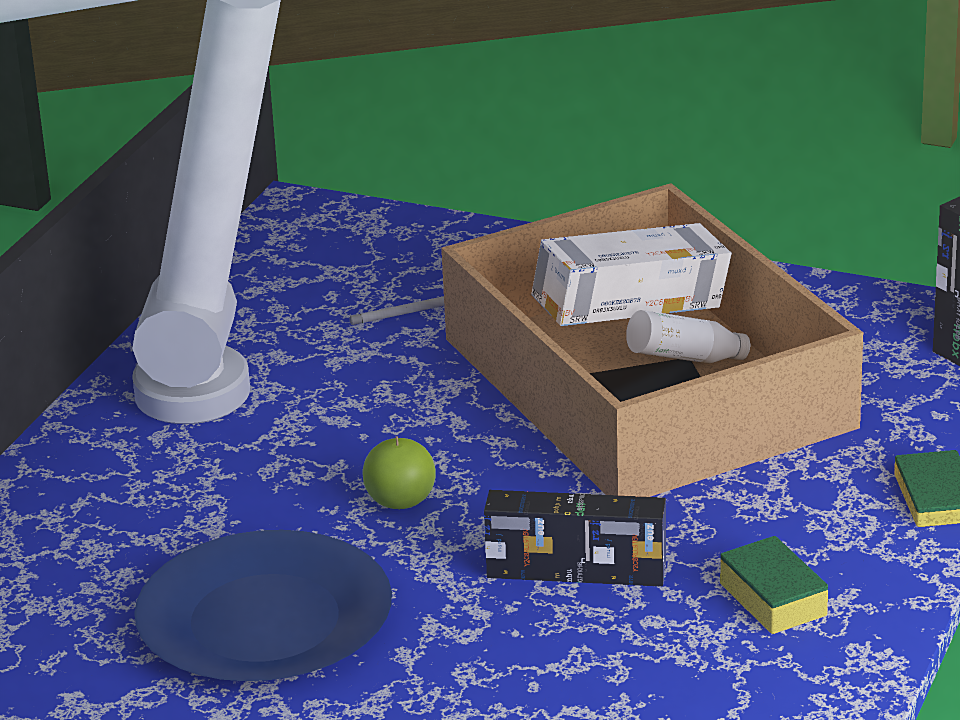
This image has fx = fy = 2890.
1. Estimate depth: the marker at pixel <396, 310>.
3.36m
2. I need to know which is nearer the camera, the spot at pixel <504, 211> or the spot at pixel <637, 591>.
the spot at pixel <637, 591>
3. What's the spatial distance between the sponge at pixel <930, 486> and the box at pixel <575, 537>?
0.39m
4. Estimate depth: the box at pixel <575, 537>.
2.86m
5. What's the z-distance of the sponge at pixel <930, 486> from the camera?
2.97m
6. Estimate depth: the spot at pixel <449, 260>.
3.24m
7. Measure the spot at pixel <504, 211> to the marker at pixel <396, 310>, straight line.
1.65m
